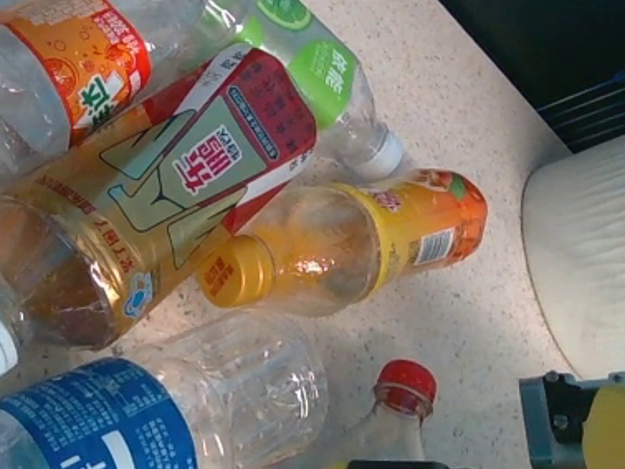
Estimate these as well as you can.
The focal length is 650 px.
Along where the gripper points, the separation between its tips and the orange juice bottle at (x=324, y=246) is 192 mm.
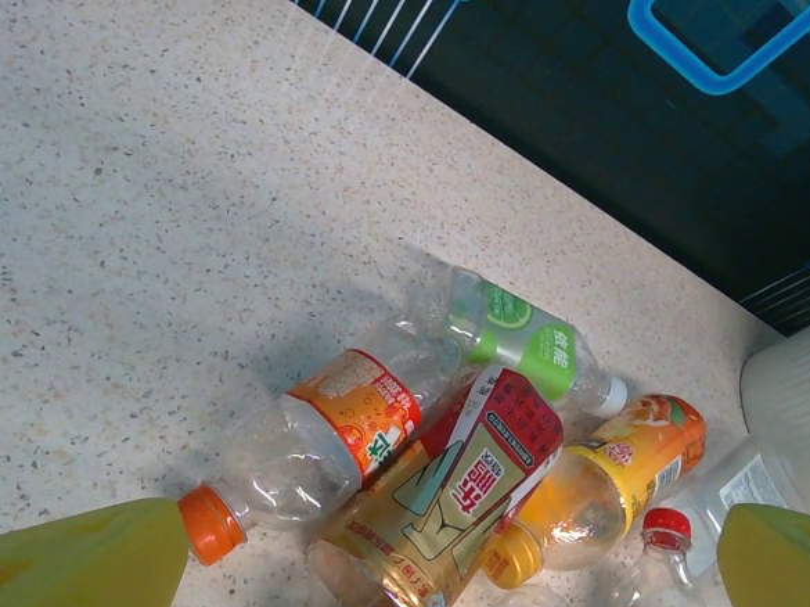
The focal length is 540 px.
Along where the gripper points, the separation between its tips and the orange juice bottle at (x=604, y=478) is 173 mm.
